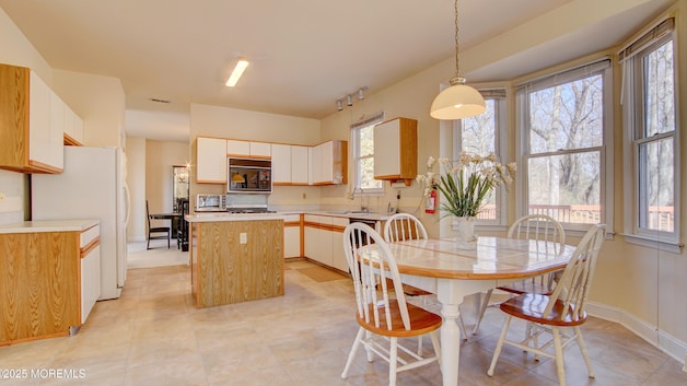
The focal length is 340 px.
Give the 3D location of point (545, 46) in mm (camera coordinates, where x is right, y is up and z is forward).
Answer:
(1723, 1250, 2935)

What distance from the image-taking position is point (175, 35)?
10.5 feet

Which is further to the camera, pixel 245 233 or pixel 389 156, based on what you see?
pixel 389 156

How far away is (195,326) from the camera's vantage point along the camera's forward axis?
9.45ft

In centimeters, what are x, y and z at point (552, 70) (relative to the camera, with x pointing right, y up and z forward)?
(204, 119, 335)

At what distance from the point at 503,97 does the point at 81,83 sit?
495cm

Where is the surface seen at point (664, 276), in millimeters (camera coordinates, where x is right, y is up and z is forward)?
(2344, -607, 2502)

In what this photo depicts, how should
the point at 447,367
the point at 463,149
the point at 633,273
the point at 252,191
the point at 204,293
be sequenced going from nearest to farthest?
1. the point at 447,367
2. the point at 633,273
3. the point at 204,293
4. the point at 463,149
5. the point at 252,191

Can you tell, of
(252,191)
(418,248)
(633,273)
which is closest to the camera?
(418,248)

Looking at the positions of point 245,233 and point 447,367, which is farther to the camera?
point 245,233

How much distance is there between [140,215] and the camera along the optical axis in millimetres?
8233

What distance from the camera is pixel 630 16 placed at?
2.47 metres

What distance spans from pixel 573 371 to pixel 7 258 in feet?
12.9

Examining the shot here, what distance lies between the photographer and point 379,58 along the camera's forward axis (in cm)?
377

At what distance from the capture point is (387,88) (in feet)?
15.5

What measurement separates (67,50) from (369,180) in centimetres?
386

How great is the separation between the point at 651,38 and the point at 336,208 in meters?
4.41

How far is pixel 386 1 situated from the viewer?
2685 millimetres

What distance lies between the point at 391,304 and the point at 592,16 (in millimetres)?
2581

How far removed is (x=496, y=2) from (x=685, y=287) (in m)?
2.42

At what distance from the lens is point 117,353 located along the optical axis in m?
2.37

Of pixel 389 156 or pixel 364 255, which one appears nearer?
pixel 364 255

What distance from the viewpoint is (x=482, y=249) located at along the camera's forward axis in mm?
2242
